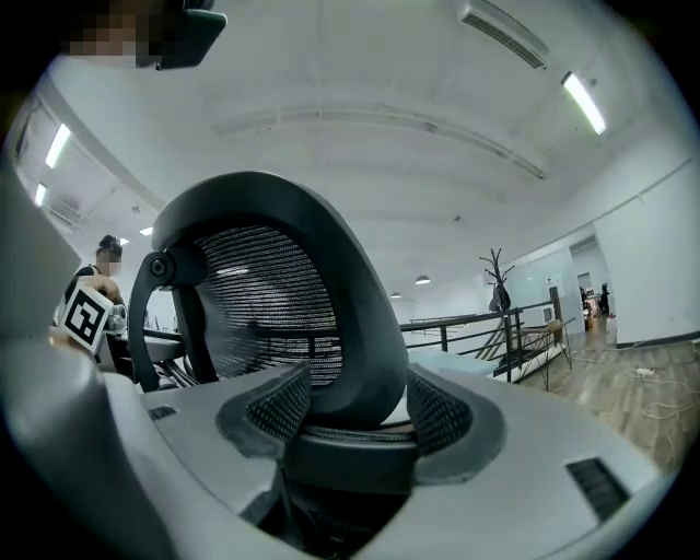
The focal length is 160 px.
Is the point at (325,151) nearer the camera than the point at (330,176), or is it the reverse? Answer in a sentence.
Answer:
The point at (325,151) is closest.
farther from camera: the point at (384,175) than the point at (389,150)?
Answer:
Yes
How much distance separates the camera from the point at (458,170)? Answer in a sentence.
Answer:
I'd estimate 2.85 m.
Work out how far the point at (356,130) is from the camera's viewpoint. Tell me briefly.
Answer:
About 2.22 m from the camera.
